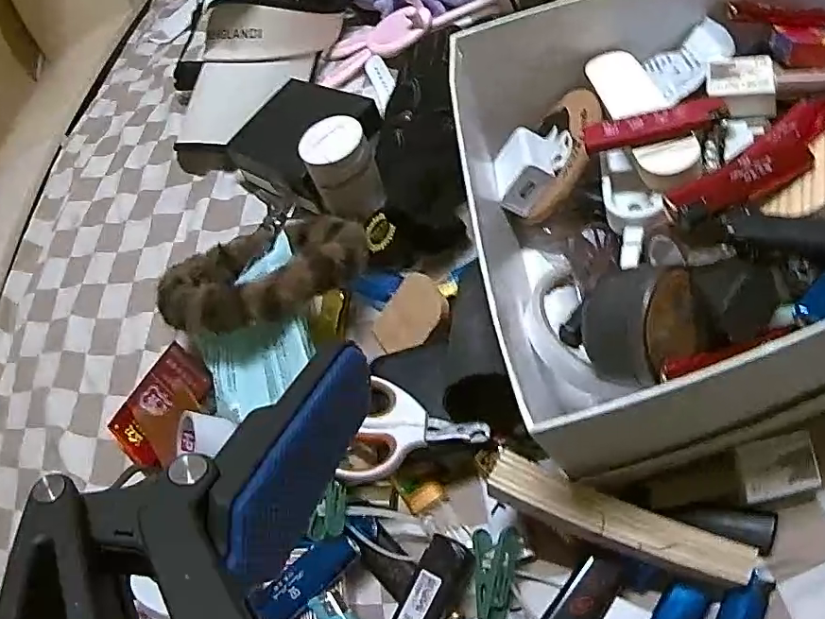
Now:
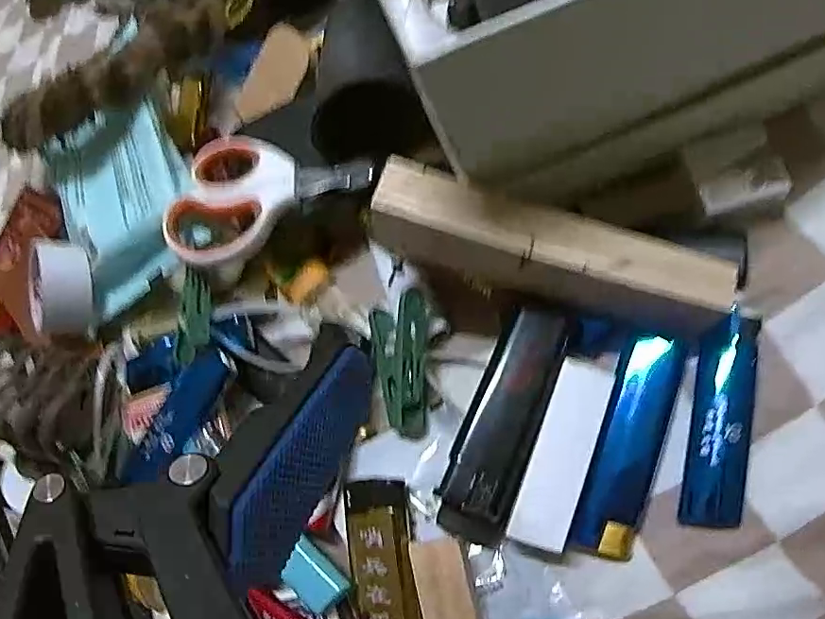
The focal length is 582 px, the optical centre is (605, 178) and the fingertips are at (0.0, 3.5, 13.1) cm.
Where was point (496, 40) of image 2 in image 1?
[590, 419]
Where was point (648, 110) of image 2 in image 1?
[711, 432]
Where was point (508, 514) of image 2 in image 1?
out of view
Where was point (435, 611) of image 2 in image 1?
out of view
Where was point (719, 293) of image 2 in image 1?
[740, 570]
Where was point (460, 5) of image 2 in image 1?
[570, 327]
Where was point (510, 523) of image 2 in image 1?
out of view
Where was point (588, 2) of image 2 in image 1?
[659, 395]
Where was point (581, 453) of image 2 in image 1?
out of view
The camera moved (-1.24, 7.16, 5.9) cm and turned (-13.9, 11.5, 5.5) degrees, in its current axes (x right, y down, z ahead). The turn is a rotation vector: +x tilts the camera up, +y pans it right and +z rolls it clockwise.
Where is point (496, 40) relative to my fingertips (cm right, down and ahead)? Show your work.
Match in image 1: (590, 419)
Lens distortion: too large to triangulate
Estimated depth ≈ 13.9 cm
Right of the camera = (x − centre x) × depth ÷ focal length = (496 − 605) × 13.9 ÷ 582 = -2.6 cm
Down from the camera = (y − centre y) × depth ÷ focal length = (40 − 178) × 13.9 ÷ 582 = -3.3 cm
From the fingertips = (right, down, depth) − fingertips = (-2.6, -3.3, 13.9) − (0.0, 3.5, 13.1) = (-2.6, -6.8, 0.8) cm
Is that point where the fingertips would close? no
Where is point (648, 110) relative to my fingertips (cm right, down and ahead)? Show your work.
Match in image 1: (711, 432)
Lens distortion: too large to triangulate
Estimated depth ≈ 19.9 cm
Right of the camera = (x − centre x) × depth ÷ focal length = (648 − 605) × 19.9 ÷ 582 = 1.5 cm
Down from the camera = (y − centre y) × depth ÷ focal length = (110 − 178) × 19.9 ÷ 582 = -2.3 cm
From the fingertips = (right, down, depth) − fingertips = (1.5, -2.3, 19.9) − (0.0, 3.5, 13.1) = (1.5, -5.8, 6.8) cm
Is that point where the fingertips would close? no
